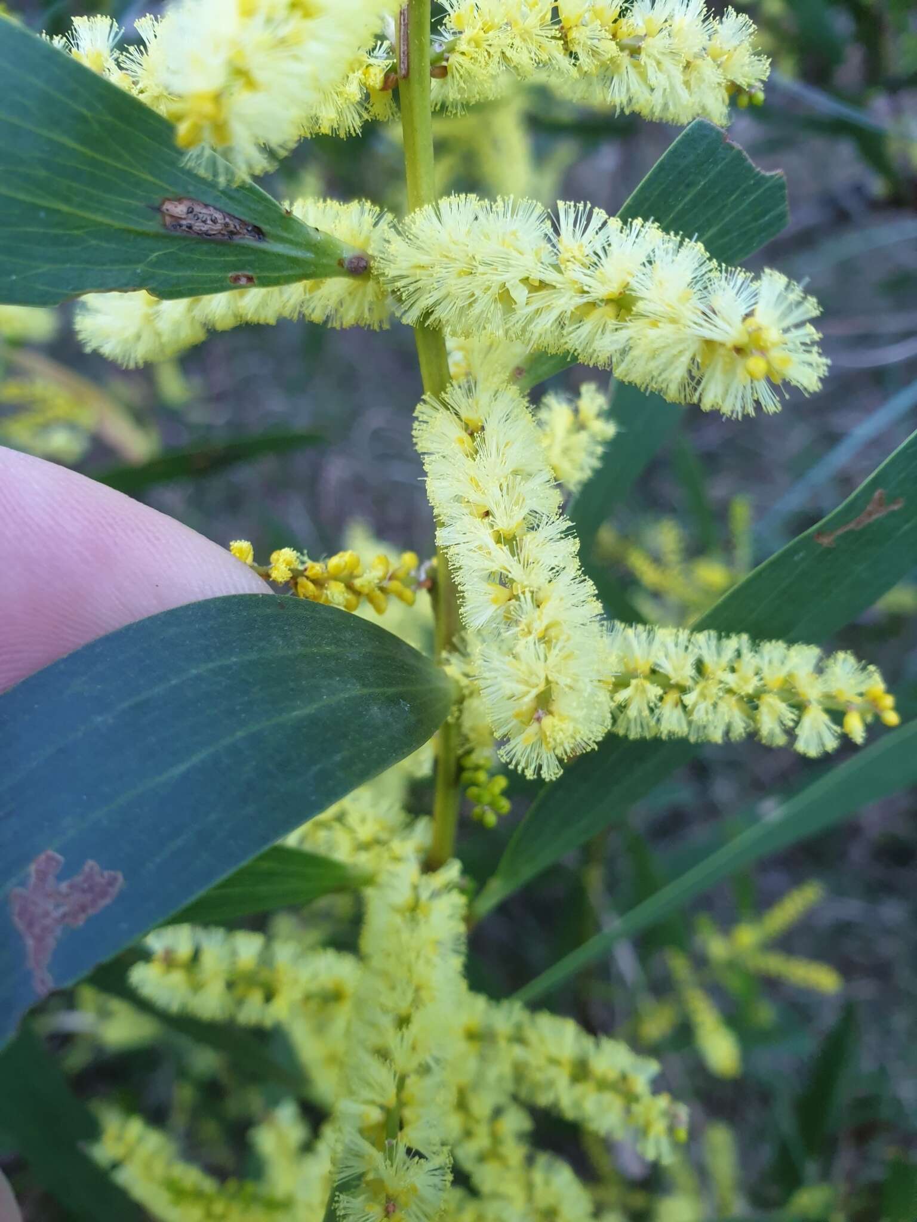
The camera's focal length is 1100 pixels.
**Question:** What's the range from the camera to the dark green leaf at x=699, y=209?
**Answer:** 8.8 centimeters.

